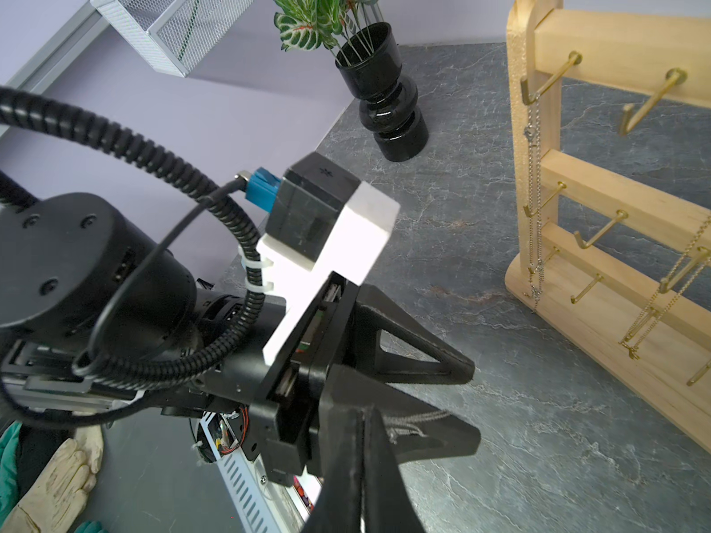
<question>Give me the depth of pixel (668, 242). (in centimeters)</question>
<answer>It's roughly 17.0 centimeters from the lens.</answer>
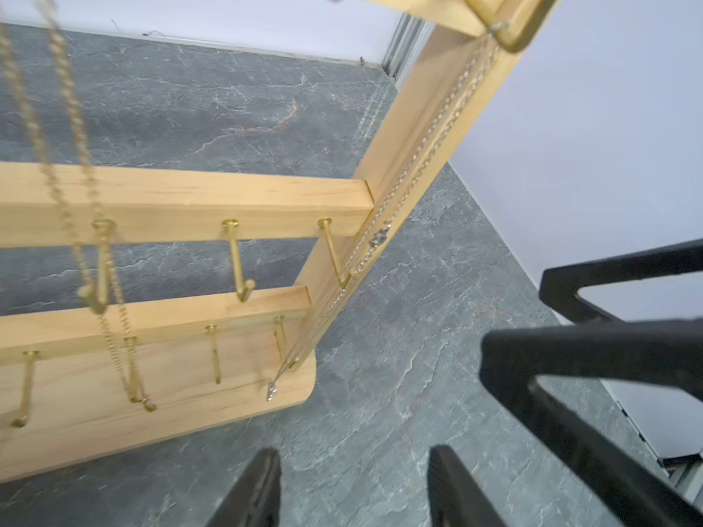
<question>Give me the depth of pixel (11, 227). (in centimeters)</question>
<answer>It's roughly 10.8 centimeters from the lens.</answer>
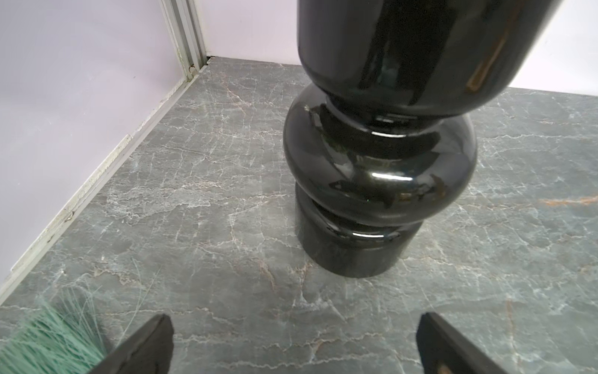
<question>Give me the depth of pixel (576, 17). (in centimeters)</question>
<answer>It's roughly 32.6 centimeters from the lens.</answer>
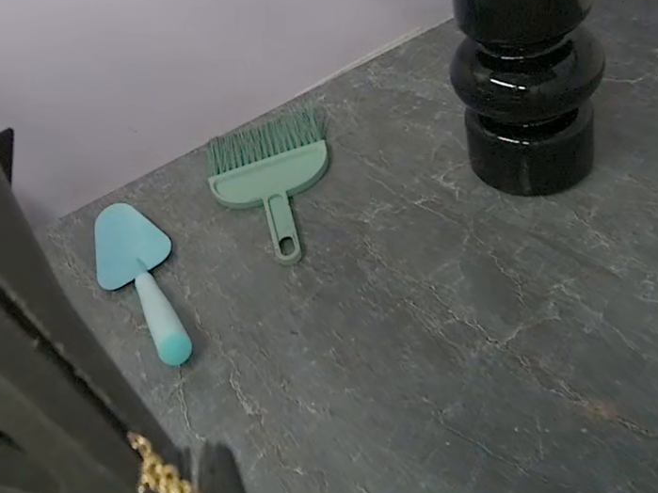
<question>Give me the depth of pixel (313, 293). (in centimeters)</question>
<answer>It's roughly 51.3 centimeters from the lens.</answer>
